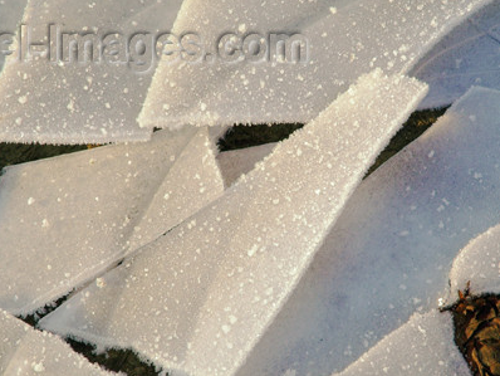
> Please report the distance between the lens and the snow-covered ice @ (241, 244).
9.5 in
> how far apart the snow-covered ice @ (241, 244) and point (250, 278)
0.4 in
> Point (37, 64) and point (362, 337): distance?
5.4 in
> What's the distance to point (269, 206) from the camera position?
9.5 in
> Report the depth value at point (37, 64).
10.0 in
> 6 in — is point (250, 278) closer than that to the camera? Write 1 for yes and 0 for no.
0
